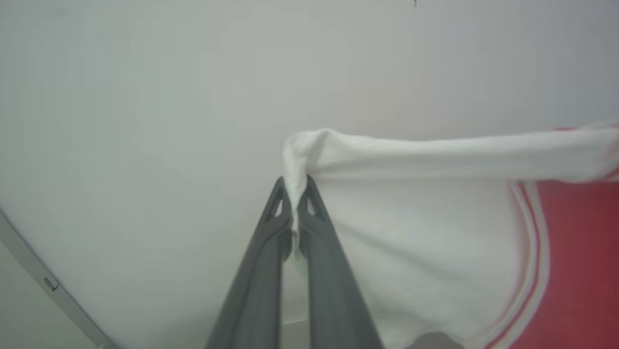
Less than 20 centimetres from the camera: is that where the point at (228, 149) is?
no
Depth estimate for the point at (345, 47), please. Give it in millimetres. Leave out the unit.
363
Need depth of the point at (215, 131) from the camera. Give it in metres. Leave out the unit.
0.387
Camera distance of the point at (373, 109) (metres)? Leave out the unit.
0.408
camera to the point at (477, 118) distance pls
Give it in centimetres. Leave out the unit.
43.3
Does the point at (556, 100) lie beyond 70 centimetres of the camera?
no
